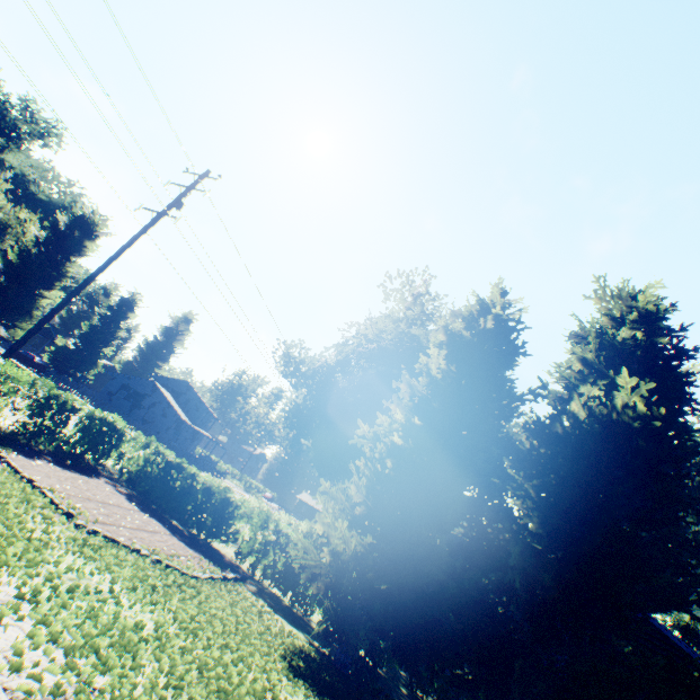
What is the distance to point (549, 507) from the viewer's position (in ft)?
29.0

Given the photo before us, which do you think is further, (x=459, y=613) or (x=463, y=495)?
(x=463, y=495)

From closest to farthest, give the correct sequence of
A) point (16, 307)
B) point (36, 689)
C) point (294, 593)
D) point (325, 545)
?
point (36, 689) → point (325, 545) → point (294, 593) → point (16, 307)

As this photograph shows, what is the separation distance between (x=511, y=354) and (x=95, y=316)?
8390 cm

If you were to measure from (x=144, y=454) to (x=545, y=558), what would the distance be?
14.9 m

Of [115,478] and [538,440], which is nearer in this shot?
[538,440]

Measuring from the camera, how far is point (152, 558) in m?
8.19

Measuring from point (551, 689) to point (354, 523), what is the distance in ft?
17.6

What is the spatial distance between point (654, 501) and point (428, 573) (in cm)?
597

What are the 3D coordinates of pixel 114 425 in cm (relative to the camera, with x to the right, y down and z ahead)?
(-898, 289, 1381)

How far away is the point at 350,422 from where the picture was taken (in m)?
26.3

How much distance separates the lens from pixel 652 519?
842 cm

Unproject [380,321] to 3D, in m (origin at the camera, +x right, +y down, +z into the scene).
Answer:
(2.28, -2.08, 26.78)

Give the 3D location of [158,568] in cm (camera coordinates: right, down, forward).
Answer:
(-422, 482, 799)

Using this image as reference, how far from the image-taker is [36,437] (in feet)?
38.4

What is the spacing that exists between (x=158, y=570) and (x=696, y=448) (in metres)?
12.7

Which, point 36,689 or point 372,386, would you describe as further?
point 372,386

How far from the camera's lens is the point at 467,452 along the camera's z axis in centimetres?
1062

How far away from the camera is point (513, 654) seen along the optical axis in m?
7.36

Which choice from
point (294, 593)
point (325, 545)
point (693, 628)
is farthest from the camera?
point (693, 628)

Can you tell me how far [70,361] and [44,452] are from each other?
44565 mm

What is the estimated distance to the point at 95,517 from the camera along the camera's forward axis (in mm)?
8739

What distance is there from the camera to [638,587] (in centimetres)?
823
